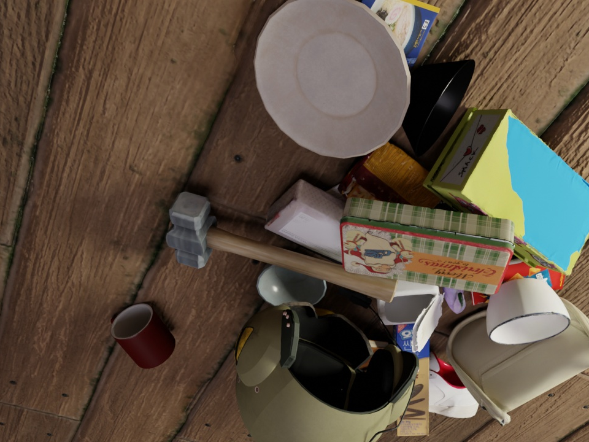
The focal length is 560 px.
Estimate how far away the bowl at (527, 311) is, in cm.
82.6
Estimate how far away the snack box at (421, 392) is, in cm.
94.7
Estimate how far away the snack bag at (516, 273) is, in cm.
86.4
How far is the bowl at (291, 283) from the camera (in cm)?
87.0
